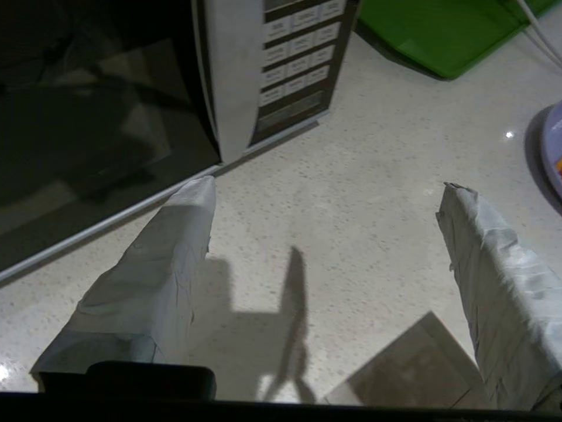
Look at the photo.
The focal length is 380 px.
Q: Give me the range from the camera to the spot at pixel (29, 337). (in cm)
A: about 28.7 centimetres
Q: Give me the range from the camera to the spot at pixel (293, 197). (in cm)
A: about 35.3 centimetres
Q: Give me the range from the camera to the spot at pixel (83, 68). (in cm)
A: about 19.5 centimetres
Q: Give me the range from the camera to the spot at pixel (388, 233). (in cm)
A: about 34.6 centimetres
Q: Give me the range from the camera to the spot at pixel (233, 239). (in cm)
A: about 33.2 centimetres
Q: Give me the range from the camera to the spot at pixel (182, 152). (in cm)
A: about 29.5 centimetres
